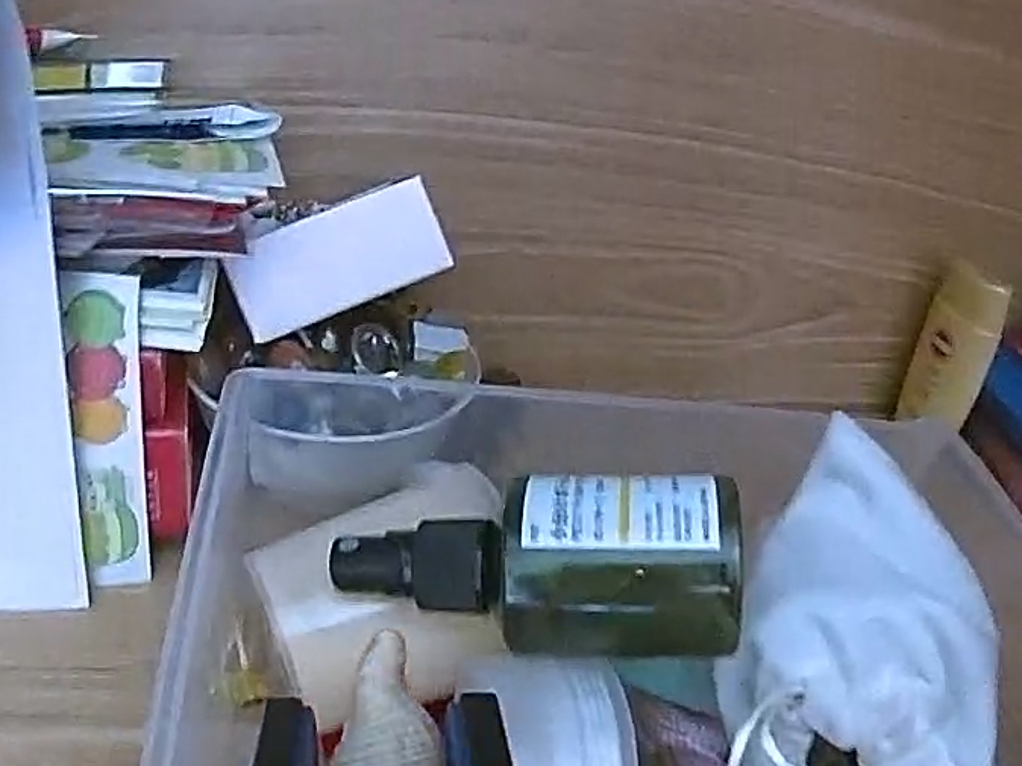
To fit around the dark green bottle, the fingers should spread 3.9 cm.
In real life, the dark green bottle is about 9.4 cm long.
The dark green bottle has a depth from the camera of 18.7 cm.
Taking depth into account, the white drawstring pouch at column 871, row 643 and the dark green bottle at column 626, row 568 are 6.2 cm apart.
